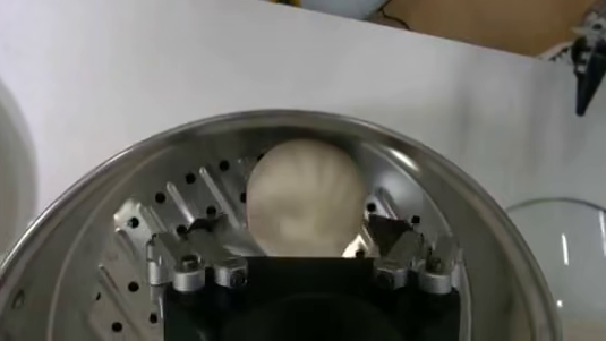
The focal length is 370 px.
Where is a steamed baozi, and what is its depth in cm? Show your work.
Position in the image: (300, 193)
Opposite edges: (246, 197), (366, 197)
Size in pixels = 366 − 246 = 120 px
Actual size ≈ 7.2 cm
Depth = focal length × actual size ÷ size in pixels = 370 × 7.2 ÷ 120 = 22.2 cm
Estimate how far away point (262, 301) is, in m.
0.13
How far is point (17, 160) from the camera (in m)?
0.36
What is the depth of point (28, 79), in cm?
36.3
